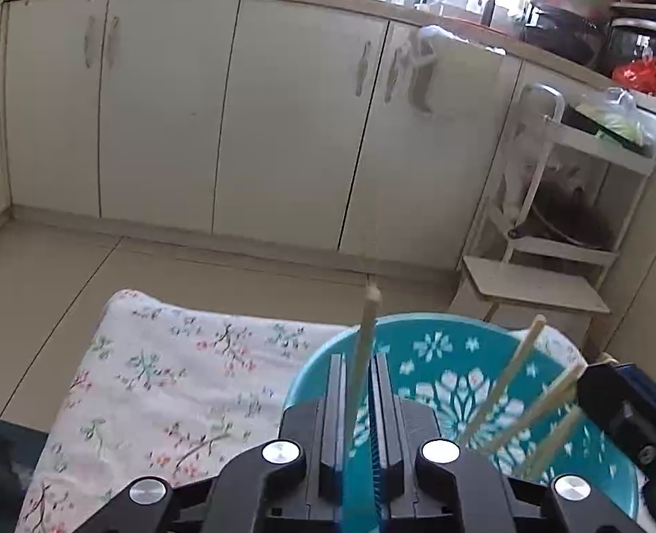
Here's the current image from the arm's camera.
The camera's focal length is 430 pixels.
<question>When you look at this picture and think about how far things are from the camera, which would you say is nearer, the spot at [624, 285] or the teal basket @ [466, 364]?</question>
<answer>the teal basket @ [466, 364]</answer>
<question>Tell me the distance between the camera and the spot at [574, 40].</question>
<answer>1158mm</answer>
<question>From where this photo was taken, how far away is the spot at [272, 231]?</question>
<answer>1226mm</answer>
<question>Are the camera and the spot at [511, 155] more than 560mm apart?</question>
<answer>yes</answer>
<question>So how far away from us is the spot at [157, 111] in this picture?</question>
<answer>1026mm</answer>
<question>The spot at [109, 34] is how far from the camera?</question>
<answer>904mm</answer>
